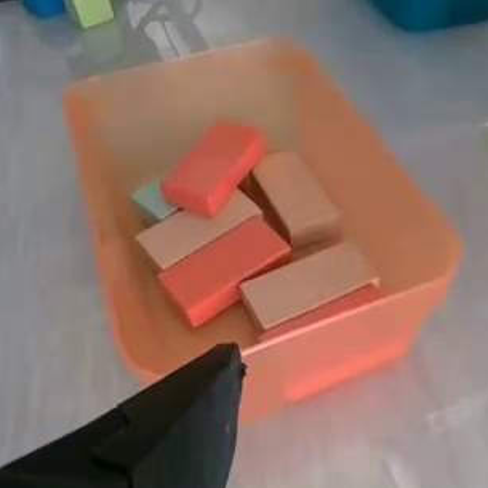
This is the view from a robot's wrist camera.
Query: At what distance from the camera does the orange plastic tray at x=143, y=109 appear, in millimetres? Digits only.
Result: 276
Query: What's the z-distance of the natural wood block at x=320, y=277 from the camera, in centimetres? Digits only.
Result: 24.6
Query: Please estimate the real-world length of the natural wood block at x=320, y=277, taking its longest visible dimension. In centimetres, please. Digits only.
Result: 6.2
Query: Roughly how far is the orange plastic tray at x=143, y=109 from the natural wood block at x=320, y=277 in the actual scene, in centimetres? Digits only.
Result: 13.3
